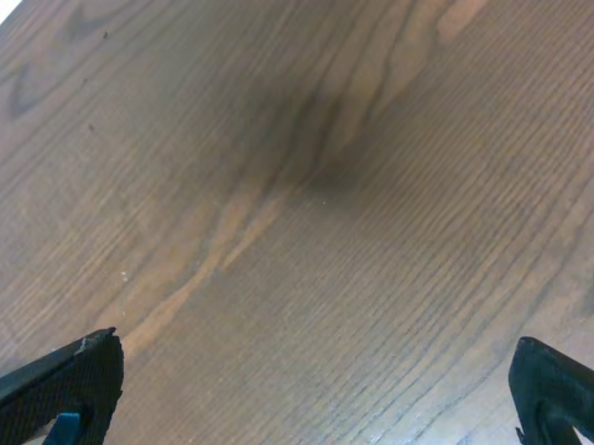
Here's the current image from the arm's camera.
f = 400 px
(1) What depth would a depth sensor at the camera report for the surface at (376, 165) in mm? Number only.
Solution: 272
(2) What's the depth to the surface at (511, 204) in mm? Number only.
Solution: 244
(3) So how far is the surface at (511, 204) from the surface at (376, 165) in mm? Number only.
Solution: 89
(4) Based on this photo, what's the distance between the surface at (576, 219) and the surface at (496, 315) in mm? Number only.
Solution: 75
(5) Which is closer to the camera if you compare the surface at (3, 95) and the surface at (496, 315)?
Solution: surface at (496, 315)
